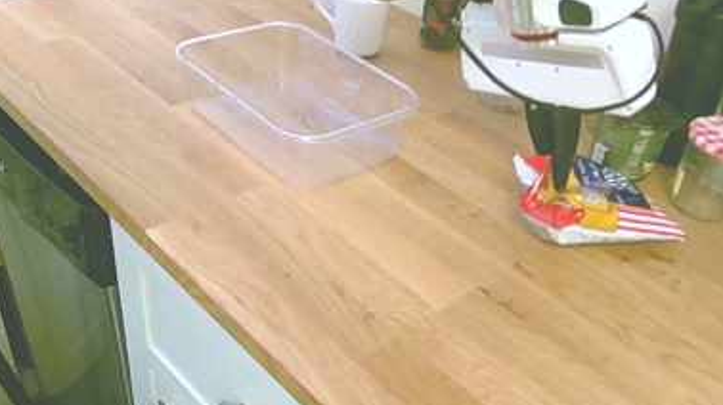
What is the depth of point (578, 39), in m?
0.624
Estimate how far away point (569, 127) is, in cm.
69.9
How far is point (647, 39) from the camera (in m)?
0.616
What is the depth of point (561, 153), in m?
0.722
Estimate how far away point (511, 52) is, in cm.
70.6
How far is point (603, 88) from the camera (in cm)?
64.0
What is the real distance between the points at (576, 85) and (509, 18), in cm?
8.3
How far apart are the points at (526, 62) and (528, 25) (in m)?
0.056
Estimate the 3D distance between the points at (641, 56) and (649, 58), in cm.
1.0
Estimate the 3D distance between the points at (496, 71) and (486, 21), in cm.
4.8
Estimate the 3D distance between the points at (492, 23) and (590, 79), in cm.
11.4
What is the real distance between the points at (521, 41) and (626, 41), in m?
0.097
